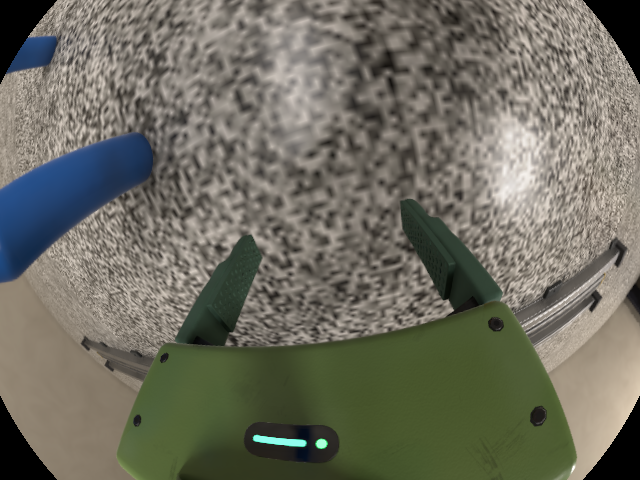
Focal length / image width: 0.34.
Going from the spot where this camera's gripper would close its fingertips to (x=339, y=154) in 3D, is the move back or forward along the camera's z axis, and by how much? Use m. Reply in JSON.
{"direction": "forward", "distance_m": 0.028}

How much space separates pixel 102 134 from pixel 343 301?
1.294ft

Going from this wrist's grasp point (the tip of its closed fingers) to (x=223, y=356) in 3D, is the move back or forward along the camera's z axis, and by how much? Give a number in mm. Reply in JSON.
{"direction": "back", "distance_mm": 98}

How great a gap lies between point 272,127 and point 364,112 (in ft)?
0.257

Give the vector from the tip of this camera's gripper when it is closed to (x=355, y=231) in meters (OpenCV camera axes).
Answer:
(0.031, -0.002, 0.068)

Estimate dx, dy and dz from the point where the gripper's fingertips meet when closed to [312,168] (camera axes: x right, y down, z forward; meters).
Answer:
(-0.011, -0.057, 0.036)

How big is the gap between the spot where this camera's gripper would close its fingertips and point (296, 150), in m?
0.080

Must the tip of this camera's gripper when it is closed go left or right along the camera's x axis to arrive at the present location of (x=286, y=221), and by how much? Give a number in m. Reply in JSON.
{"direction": "left", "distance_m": 0.037}

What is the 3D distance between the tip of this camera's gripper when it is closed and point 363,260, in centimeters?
10.1

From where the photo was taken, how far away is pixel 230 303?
0.342 feet

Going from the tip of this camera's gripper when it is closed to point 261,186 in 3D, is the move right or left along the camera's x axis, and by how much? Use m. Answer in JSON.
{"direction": "left", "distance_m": 0.059}

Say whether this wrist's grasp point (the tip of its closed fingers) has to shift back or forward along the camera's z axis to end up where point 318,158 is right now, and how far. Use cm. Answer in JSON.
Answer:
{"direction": "forward", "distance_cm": 3.1}

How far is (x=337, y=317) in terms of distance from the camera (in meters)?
0.287

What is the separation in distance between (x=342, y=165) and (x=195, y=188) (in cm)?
14.9

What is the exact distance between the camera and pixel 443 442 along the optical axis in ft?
0.065

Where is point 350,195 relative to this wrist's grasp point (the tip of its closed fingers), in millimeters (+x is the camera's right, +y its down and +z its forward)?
(24, -35, 48)

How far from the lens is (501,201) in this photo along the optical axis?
0.607 feet

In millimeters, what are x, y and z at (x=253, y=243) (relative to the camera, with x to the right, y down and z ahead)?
(-47, 2, 148)

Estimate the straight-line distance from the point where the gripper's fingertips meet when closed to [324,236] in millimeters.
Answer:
72

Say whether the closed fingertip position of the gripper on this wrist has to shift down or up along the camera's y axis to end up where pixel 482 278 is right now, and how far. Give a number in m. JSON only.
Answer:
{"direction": "down", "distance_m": 0.020}
